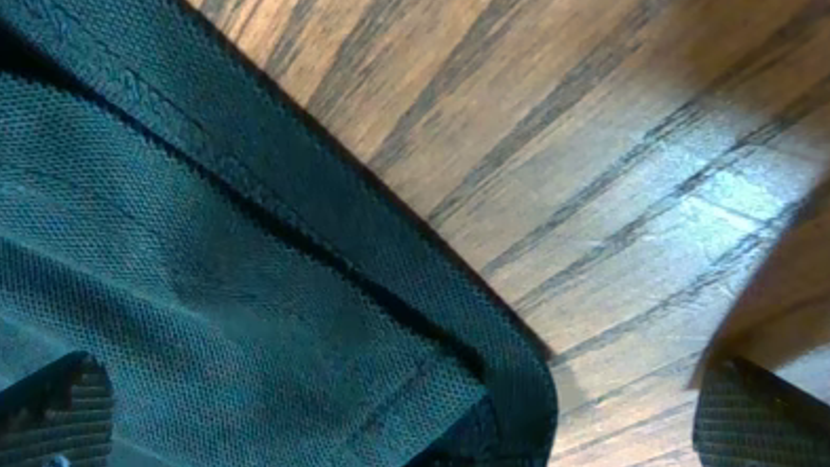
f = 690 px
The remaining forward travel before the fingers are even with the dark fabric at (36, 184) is 2 cm.
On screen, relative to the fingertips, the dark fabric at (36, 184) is higher.
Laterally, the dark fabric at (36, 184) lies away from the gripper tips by 6 cm left.
